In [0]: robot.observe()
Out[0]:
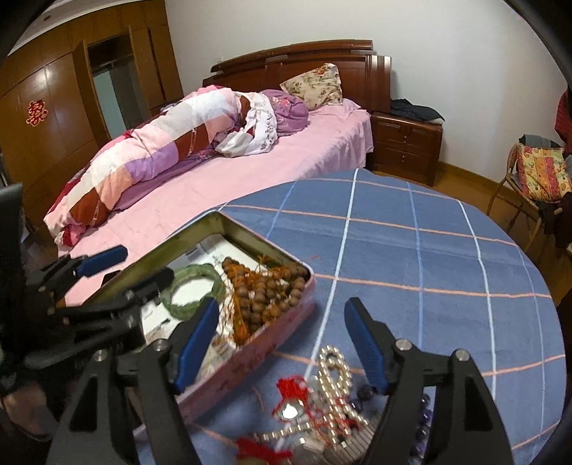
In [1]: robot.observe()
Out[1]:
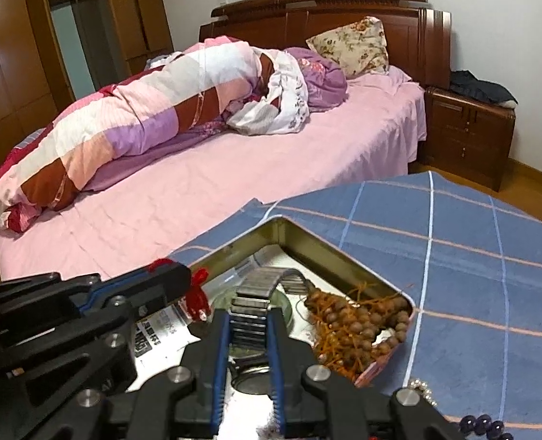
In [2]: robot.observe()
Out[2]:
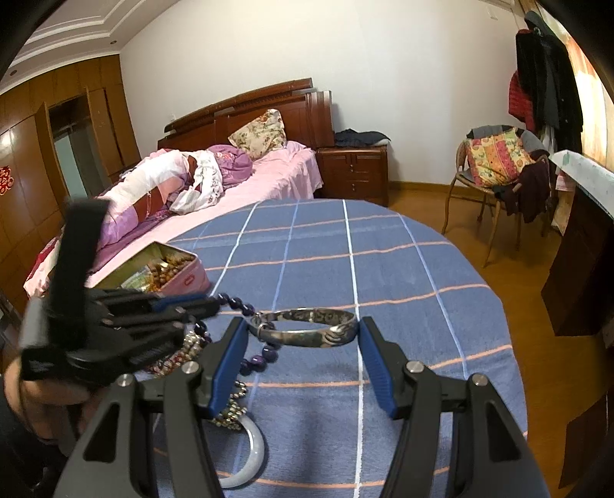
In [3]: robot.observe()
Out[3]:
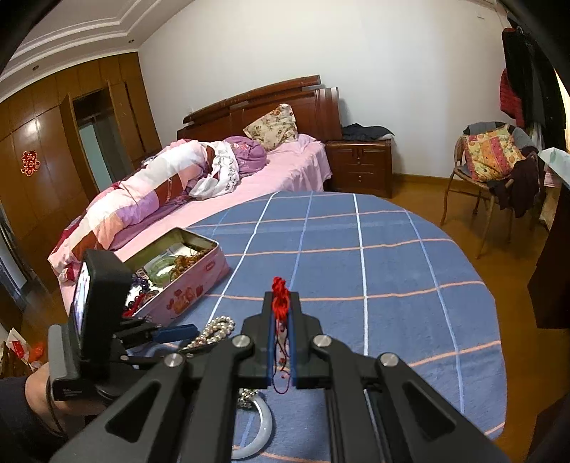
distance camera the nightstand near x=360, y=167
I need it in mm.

1544

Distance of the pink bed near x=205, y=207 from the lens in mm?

974

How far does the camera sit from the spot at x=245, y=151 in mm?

1252

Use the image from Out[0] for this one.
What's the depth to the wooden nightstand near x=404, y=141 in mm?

1297

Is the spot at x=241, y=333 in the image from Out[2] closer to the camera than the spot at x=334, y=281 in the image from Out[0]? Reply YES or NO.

YES

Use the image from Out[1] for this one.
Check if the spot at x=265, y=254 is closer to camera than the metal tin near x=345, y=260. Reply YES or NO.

NO

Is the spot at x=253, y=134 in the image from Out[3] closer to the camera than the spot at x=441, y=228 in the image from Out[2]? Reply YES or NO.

NO

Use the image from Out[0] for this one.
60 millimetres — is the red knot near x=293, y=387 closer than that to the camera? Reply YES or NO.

NO

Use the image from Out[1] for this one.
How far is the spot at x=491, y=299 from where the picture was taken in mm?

212

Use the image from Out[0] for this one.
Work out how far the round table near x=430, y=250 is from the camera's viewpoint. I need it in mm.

217

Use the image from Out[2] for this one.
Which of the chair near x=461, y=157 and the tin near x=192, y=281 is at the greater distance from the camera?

chair

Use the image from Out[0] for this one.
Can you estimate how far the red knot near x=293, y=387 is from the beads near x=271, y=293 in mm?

73

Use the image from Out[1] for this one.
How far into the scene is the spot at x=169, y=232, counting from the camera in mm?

575

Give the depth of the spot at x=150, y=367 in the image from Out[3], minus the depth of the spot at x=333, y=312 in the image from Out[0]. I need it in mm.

-53

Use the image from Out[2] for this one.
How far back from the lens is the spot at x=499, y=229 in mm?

1209

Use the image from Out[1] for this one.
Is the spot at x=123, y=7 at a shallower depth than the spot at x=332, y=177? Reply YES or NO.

NO

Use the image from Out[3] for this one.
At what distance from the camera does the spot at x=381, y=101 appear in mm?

1436

